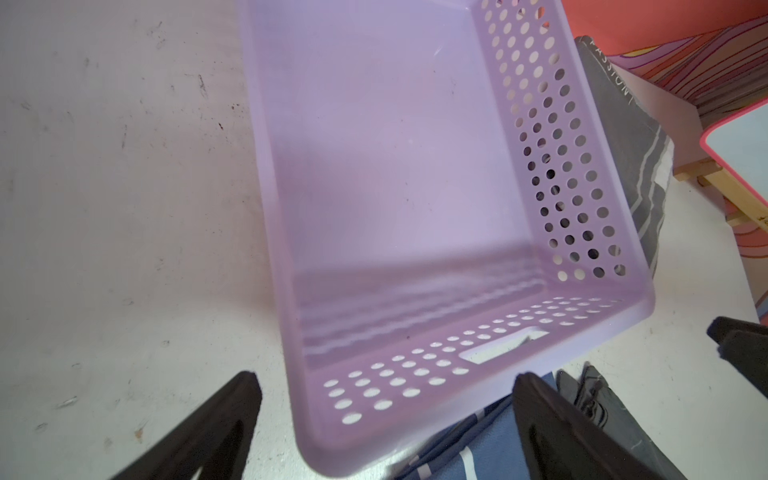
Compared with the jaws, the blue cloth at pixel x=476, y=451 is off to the right.
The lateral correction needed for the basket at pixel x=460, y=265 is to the right.
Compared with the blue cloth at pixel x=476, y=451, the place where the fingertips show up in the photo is higher.
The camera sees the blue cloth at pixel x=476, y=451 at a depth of 0.20 metres.
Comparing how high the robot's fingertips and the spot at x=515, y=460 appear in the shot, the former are higher.
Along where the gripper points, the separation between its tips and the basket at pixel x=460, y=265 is 0.13 metres.
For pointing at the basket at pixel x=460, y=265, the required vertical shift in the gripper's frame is down.
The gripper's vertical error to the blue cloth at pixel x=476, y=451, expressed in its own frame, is 0.14 metres down.
